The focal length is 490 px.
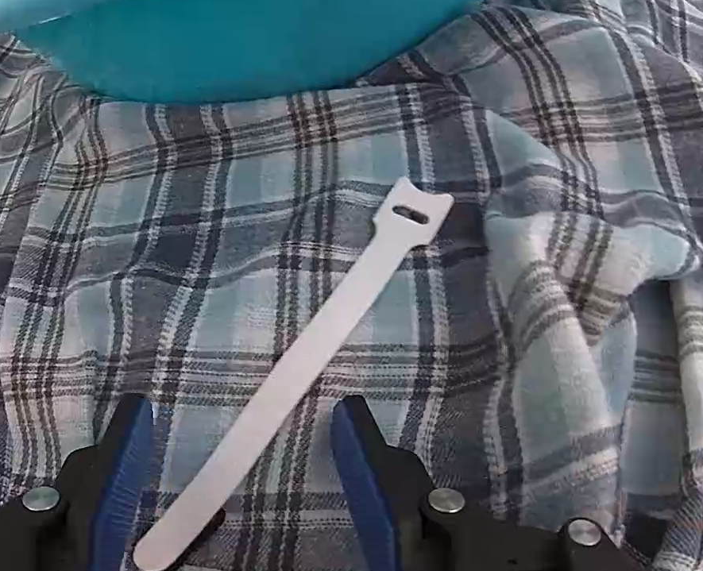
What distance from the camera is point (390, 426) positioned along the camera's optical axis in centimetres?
12.8

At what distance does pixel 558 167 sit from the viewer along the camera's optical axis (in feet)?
0.495

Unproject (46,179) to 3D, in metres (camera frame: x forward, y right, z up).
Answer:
(0.201, -0.147, 0.053)

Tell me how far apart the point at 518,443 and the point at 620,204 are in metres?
0.087

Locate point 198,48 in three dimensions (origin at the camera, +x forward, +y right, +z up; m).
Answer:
(0.149, -0.049, 0.083)

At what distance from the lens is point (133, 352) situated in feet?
0.466

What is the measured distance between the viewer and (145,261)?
164 millimetres

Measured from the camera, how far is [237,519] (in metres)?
0.117

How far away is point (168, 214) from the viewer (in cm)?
17.6

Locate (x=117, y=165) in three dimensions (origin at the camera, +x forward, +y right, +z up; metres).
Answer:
(0.195, -0.102, 0.054)

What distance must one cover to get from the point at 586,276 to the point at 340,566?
9.5 cm

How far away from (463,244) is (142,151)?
0.140 m

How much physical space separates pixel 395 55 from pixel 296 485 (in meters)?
0.160

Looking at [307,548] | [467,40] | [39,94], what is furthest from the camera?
[39,94]

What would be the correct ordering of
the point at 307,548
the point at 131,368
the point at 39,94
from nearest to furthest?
the point at 307,548
the point at 131,368
the point at 39,94

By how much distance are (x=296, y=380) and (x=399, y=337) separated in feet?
0.104

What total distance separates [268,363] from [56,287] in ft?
0.300

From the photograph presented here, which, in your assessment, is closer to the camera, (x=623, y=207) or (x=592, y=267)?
(x=592, y=267)

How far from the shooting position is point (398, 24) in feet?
0.537

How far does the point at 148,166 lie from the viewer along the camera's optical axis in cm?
19.3

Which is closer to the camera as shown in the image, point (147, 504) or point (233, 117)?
point (147, 504)

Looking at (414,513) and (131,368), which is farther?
(131,368)

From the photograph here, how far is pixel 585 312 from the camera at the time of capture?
11.6 cm
